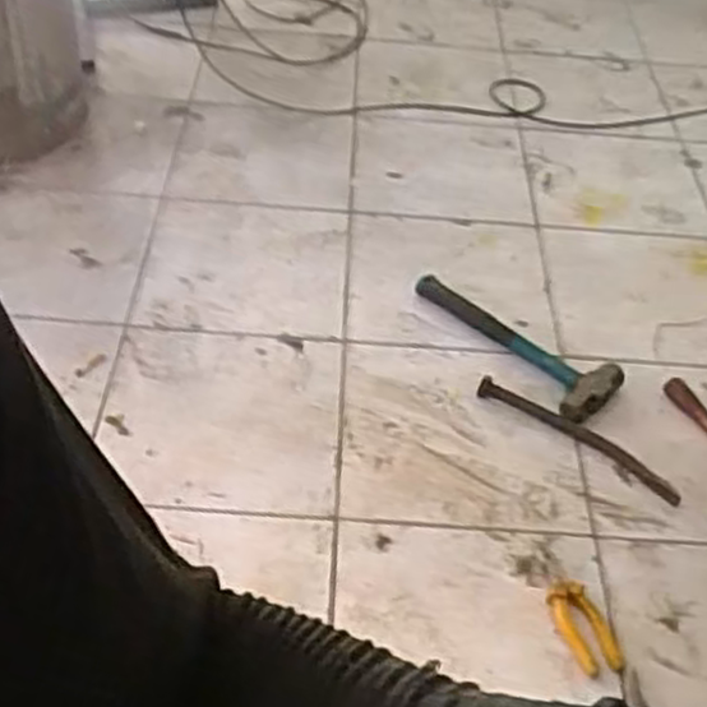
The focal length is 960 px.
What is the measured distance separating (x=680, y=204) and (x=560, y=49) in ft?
1.98

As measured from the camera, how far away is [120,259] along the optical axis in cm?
151.4

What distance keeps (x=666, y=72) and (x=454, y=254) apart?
99.8 cm

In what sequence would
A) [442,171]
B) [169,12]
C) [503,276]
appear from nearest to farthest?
[503,276] → [442,171] → [169,12]

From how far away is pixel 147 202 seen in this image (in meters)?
1.61

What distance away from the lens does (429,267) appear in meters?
1.52

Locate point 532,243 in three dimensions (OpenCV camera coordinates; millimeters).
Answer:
(294, -181, 1582)

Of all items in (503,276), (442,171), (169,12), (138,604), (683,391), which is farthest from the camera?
(169,12)

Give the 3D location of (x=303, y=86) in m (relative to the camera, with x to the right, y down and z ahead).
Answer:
(-0.104, -0.550, 1.981)

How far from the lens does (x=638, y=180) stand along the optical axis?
180.9cm

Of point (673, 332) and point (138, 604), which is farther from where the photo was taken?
point (673, 332)

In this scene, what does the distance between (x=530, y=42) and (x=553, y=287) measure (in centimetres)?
91.2

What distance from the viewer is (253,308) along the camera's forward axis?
4.689 ft

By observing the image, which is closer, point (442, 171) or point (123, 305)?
point (123, 305)

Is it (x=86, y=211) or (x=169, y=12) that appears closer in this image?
(x=86, y=211)

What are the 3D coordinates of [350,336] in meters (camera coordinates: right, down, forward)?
(-0.005, -0.025, 1.412)

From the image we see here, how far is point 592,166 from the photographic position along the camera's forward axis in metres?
1.81

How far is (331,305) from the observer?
143.3 centimetres

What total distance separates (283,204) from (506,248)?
0.38m

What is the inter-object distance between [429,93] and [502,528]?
42.50 inches

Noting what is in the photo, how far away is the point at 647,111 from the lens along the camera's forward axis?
1.95 metres

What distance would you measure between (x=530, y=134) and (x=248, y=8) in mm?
801

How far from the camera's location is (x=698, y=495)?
1220 millimetres
